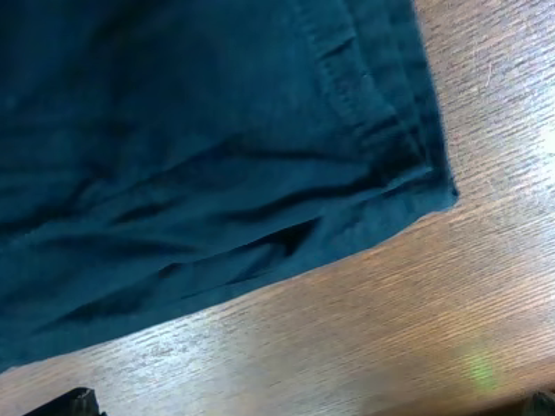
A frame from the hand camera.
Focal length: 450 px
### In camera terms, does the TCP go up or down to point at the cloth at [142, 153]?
up

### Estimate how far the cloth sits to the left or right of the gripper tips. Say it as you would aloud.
left six centimetres

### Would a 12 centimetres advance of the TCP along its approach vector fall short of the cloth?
no

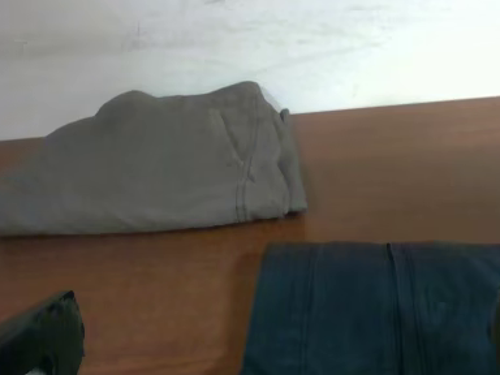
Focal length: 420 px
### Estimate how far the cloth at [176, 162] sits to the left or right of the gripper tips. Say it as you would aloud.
left twelve centimetres

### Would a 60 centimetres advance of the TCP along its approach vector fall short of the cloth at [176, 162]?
no

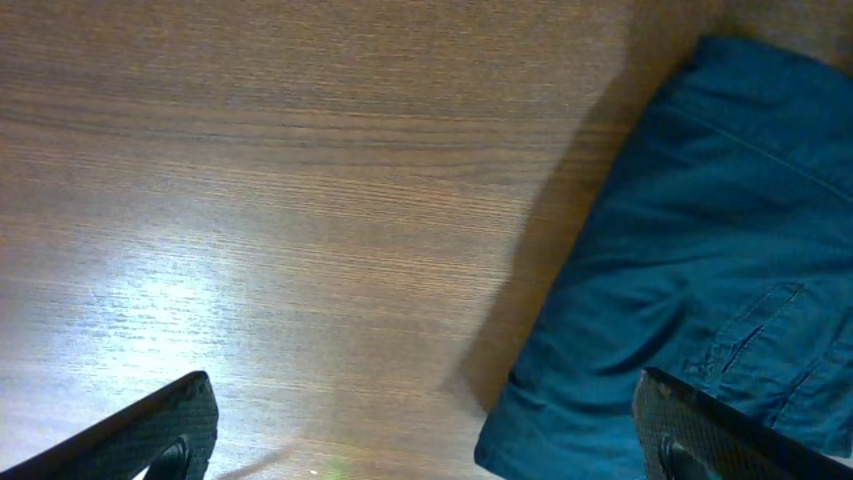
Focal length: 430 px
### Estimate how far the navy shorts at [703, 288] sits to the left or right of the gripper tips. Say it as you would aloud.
right sixteen centimetres

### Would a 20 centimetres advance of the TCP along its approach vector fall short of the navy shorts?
no

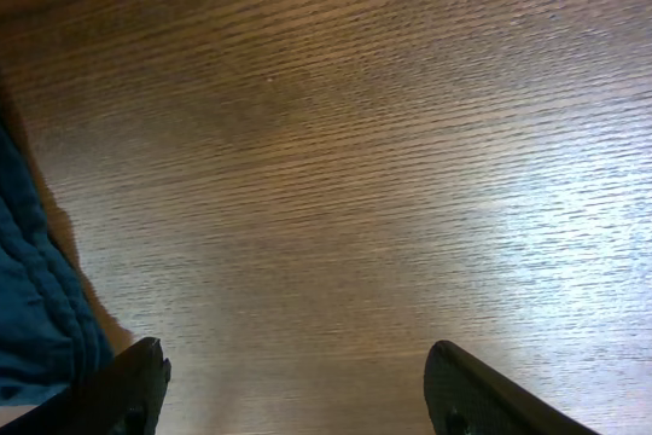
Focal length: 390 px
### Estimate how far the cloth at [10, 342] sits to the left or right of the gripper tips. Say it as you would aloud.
left sixteen centimetres

